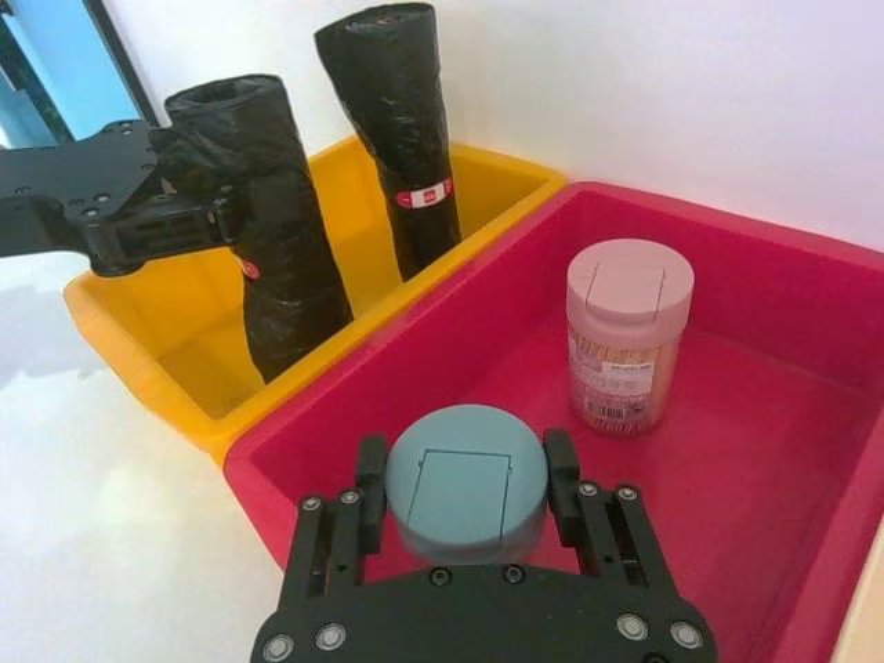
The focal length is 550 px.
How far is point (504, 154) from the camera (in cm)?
34.6
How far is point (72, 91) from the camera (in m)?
1.128
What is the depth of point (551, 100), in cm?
30.1
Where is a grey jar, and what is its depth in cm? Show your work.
Position in the image: (467, 488)
Opposite edges: (386, 484), (547, 484)
Size in pixels = 547 − 386 = 161 px
Actual size ≈ 4.5 cm
Distance = focal length × actual size / size in pixels = 550 × 4.5 / 161 = 15.4 cm
